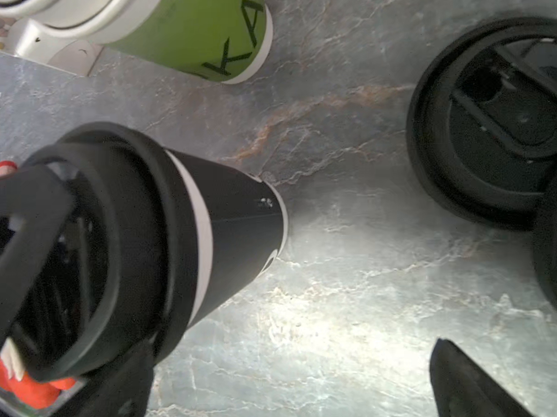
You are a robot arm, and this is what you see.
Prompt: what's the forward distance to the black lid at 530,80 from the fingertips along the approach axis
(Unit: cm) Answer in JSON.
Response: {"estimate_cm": 6.9}

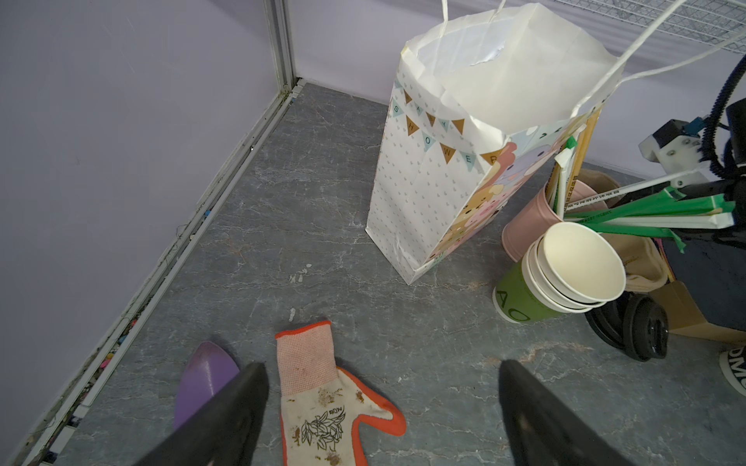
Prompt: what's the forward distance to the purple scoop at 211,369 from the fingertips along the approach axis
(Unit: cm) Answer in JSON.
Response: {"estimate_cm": 13.8}

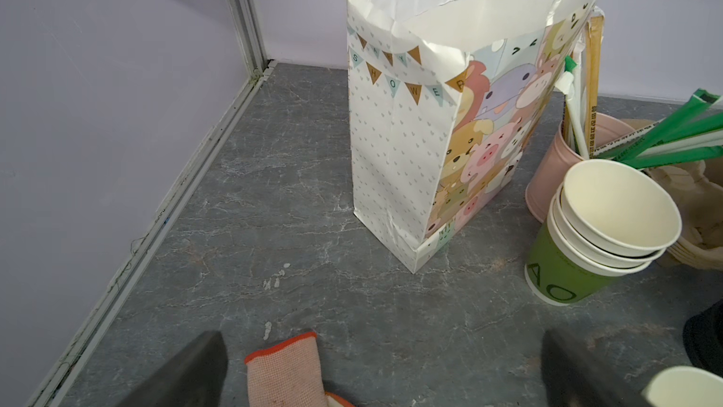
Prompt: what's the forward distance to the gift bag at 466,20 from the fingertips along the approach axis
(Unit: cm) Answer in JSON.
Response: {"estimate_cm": 34.5}

